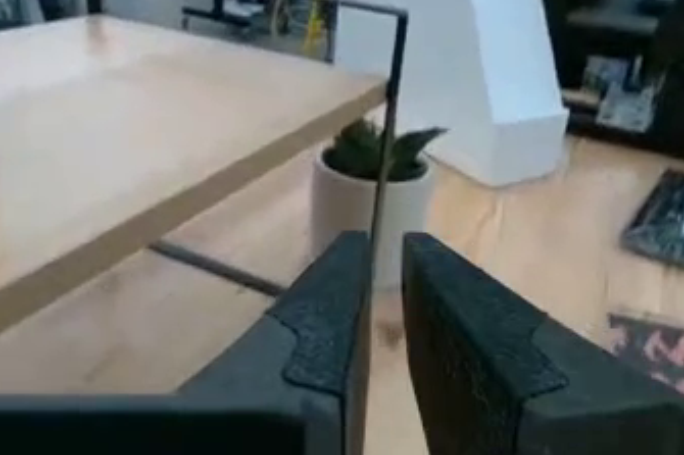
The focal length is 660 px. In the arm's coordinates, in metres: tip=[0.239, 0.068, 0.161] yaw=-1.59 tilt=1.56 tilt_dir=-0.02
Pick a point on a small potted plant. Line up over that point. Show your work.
Small potted plant: pixel (346, 180)
Spot straight below the gripper: (369, 431)
Gap right in the image ≈ 0.007 m (as if seen from straight overhead; perspective puts the point's pixel left of the landing spot)
Gap up in the image ≈ 0.266 m
Image right, in the arm's axes = (cos(yaw), sin(yaw)) = (cos(-1.59), sin(-1.59)) = (-0.019, -1.000)
Image up, in the arm's axes = (-sin(yaw), cos(yaw)) = (1.000, -0.019)
Move = gap right × image right + gap up × image up = 0.007 × (-0.019, -1.000) + 0.266 × (1.000, -0.019) = (0.266, -0.012) m
Goal = tip + move = (0.239, 0.068) + (0.266, -0.012) = (0.505, 0.056) m
Distance to move = √(0.266² + (-0.012)²) = 0.266 m
Lined up before moving (within 0.02 m)? 0.266 ≥ 0.02, so no
